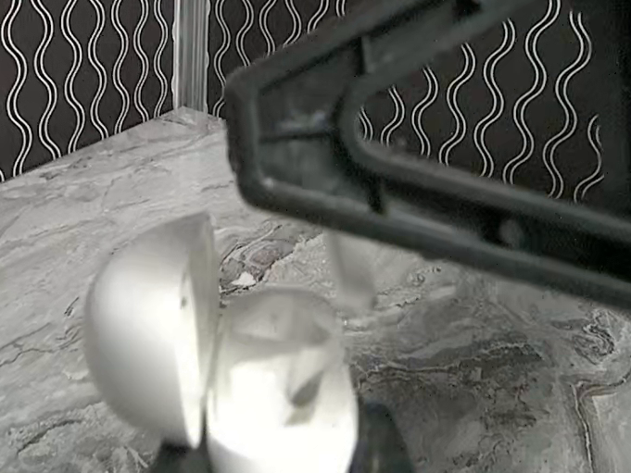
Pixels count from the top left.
**Question:** The surface at <4, 167>: more than 20 in from the lens or not? (Y/N)
**Answer:** Y

**Question:** Camera distance of the surface at <426, 392>? In inches, please. Digits only.
**Answer:** 19.2

**Question:** Let me know the depth of the surface at <311, 39>. In inches, please. Digits only.
**Answer:** 2.7

**Question:** Looking at this photo, is the surface at <629, 463> farther from the camera than the surface at <134, 286>? (Y/N)
**Answer:** Y

**Question:** how far away is the surface at <284, 82> from the camera in this shot
In inches, please. Digits only.
**Answer:** 2.7

**Question:** What's the z-distance of the surface at <511, 200> from the camera? In inches, please. Digits only.
**Answer:** 2.8

**Question:** Calculate the distance from the surface at <426, 392> to the surface at <629, 463>. In inches, please. Digits only.
**Answer:** 5.2

